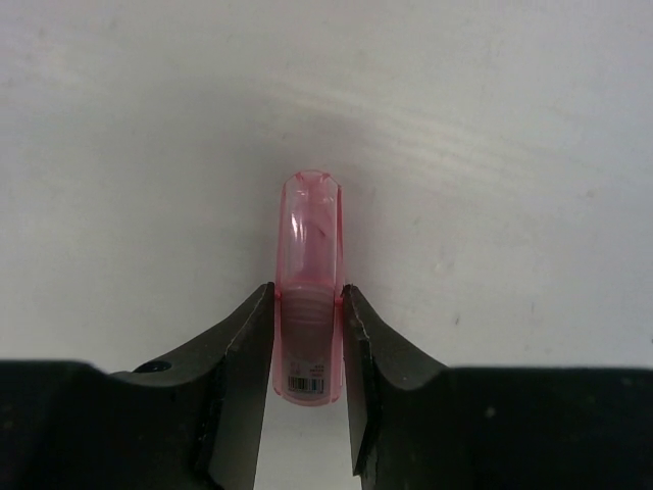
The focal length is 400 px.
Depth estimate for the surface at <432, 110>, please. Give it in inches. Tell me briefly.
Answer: It's roughly 5.5in from the lens.
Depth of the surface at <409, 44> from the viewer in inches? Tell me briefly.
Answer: It's roughly 5.3in from the lens.
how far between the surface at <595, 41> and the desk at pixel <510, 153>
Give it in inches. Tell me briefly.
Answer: approx 1.8in
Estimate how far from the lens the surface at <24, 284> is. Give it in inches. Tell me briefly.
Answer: About 6.1in.
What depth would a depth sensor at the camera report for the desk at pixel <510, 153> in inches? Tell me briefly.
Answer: Around 5.7in.
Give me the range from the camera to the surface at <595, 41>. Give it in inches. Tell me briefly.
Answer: That's 5.4in.
